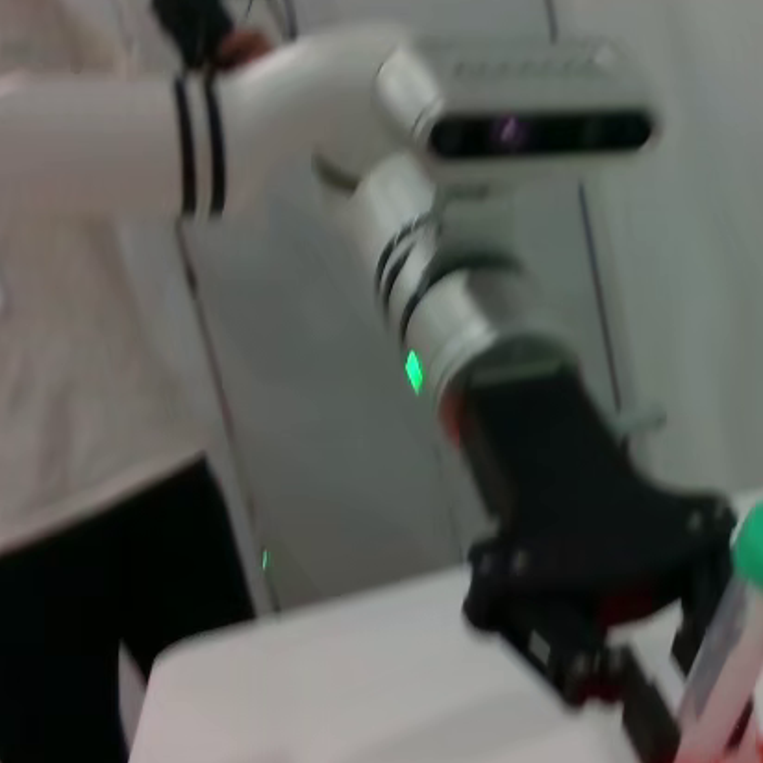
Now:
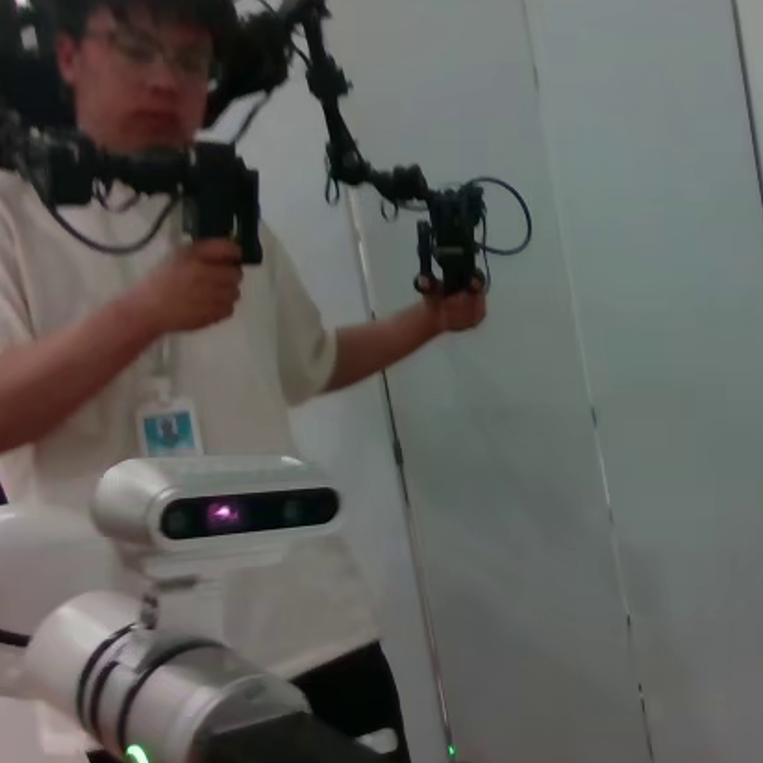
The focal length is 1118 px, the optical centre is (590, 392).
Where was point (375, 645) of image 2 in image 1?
[201, 462]
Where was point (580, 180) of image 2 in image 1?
[362, 0]
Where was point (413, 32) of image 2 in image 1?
out of view
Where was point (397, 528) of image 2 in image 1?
[197, 360]
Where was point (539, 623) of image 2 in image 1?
[349, 444]
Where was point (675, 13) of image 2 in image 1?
out of view
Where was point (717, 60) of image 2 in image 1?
out of view
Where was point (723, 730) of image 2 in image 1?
hidden
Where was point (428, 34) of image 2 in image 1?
out of view
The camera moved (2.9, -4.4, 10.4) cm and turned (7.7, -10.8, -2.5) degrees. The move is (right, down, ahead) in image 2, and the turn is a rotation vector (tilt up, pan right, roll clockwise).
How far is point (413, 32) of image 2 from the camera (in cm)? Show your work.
Same point in image 1: out of view, so can't triangulate
Depth by eye ≈ 208.4 cm
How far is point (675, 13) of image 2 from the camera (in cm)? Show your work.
Same point in image 1: out of view, so can't triangulate
Depth by eye ≈ 213.9 cm
